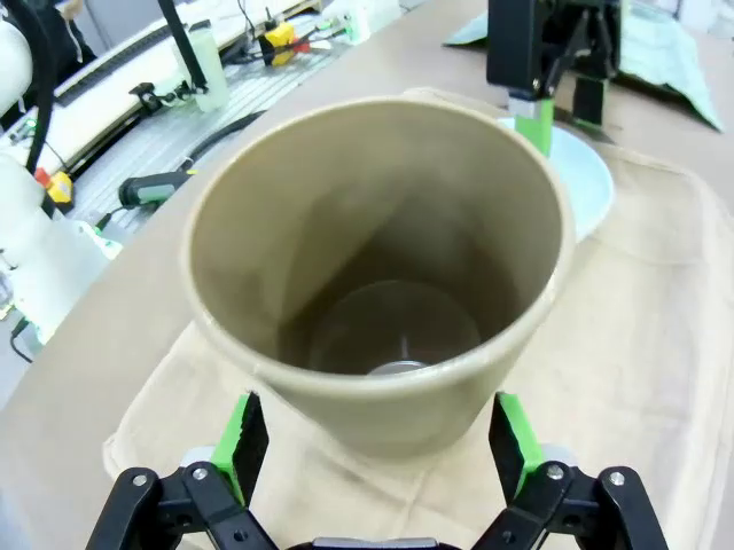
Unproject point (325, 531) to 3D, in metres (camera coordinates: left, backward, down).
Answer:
(0.024, -0.188, 0.127)

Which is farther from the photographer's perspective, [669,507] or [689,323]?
[689,323]

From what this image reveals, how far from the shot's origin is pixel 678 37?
0.468 meters

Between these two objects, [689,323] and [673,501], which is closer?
[673,501]

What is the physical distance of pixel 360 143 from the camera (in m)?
0.125

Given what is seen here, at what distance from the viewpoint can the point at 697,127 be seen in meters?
0.350

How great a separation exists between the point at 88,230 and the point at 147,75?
23.41 inches

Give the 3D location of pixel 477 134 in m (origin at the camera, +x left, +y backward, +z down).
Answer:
(-0.030, -0.110, -0.043)

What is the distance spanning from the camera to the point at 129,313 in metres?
0.291

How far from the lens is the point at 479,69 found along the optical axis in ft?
1.446

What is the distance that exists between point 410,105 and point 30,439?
13.86 inches

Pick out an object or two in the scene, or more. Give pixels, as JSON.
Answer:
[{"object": "tan-brown cup", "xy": [379, 269]}]

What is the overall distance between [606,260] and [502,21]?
176mm

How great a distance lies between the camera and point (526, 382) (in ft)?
0.719

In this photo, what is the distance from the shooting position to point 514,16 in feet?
0.537

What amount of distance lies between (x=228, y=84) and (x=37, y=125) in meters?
0.531

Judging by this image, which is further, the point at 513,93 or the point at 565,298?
the point at 565,298

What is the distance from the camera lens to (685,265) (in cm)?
24.2
